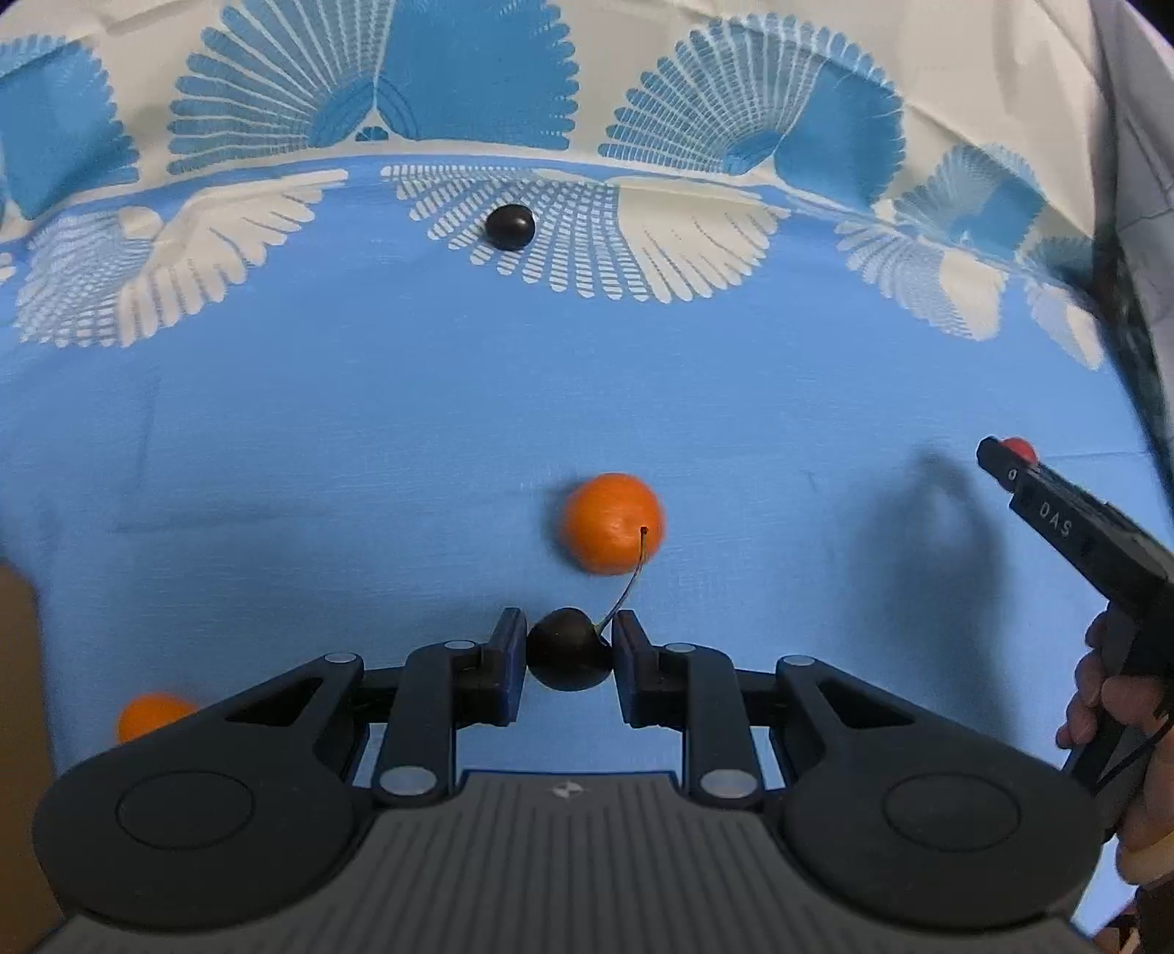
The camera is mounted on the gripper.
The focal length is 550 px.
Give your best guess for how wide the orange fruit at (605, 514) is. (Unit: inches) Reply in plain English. The orange fruit at (605, 514) has a width of 1.5 inches.
